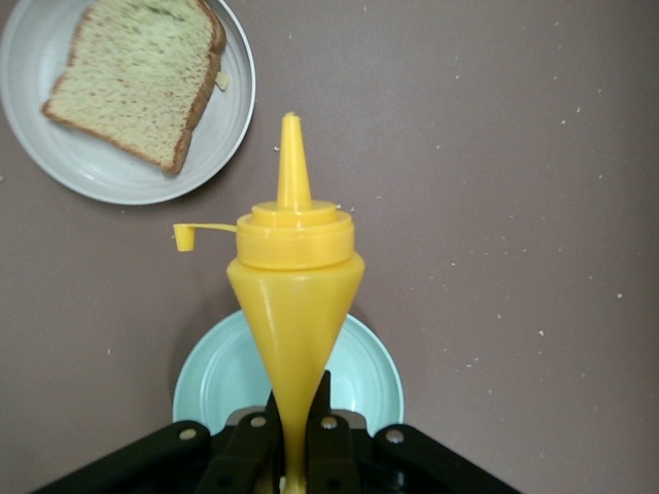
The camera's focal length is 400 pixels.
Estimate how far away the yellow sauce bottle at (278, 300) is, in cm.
11.8
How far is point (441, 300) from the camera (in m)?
0.378
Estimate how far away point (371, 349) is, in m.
0.356
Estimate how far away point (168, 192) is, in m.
0.334
